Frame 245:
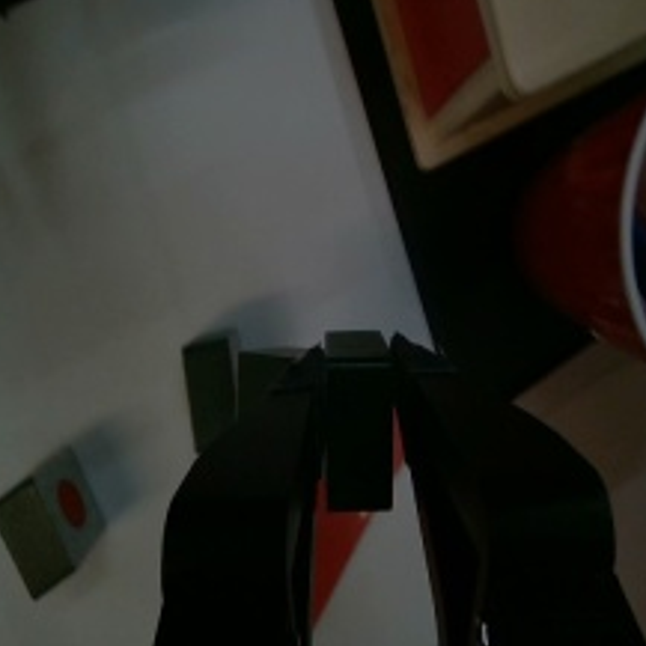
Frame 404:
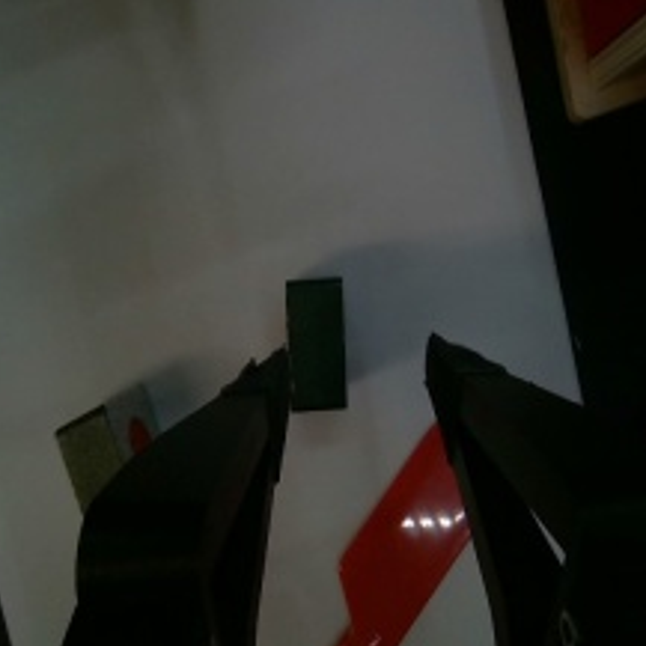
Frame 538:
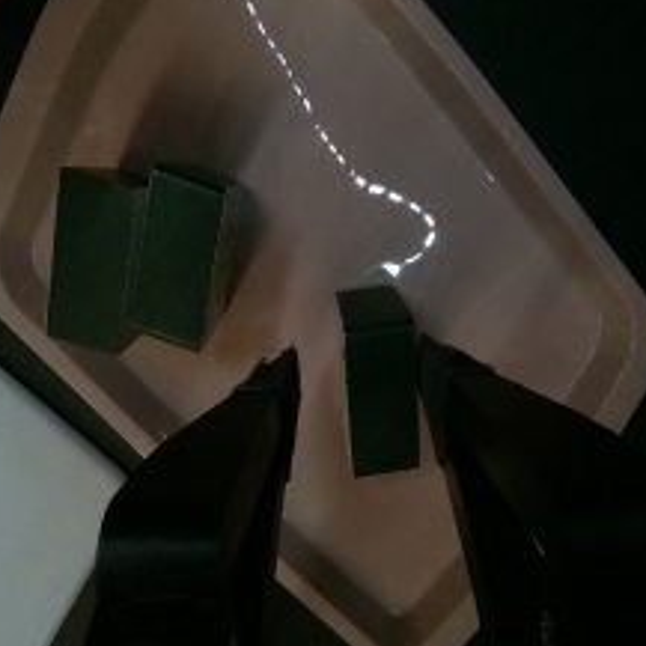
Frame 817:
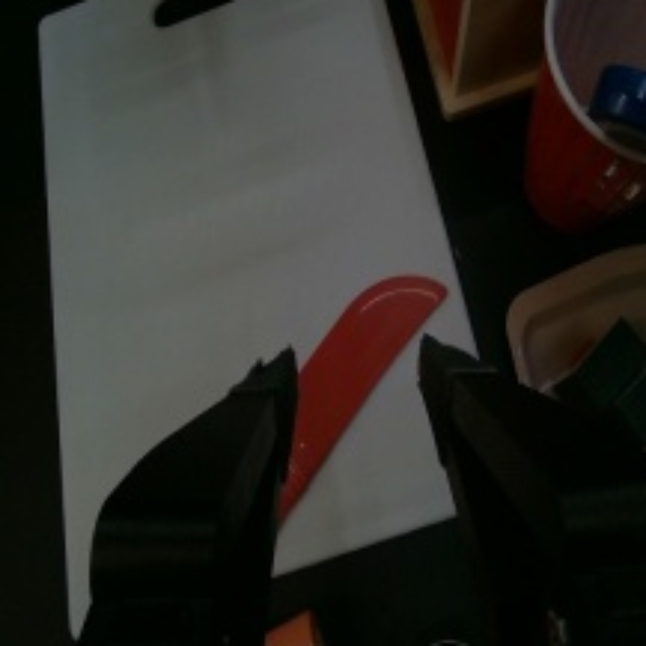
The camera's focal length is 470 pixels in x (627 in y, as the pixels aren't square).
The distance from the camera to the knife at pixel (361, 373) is 29 cm.
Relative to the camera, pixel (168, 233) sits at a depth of 33 cm.
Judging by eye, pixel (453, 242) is 30 cm from the camera.
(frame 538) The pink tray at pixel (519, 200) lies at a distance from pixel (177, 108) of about 12 cm.
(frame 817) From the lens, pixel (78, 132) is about 35 cm away.
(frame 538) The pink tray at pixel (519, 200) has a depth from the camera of 16 cm.
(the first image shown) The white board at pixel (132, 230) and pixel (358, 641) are 20 cm apart.
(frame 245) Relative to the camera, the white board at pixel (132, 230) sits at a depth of 23 cm.
